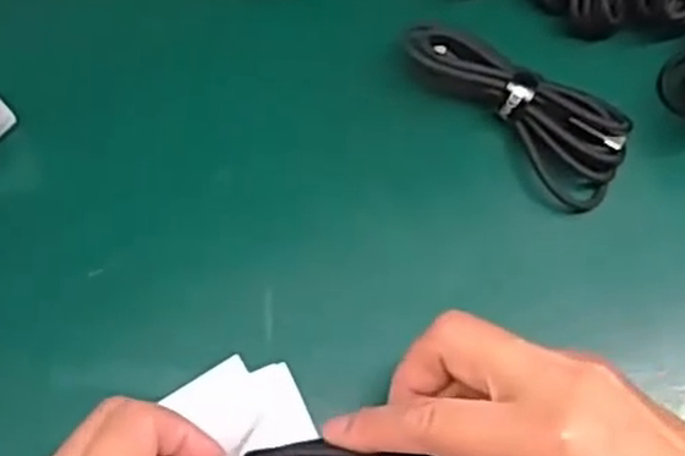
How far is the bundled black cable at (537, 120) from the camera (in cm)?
41.2
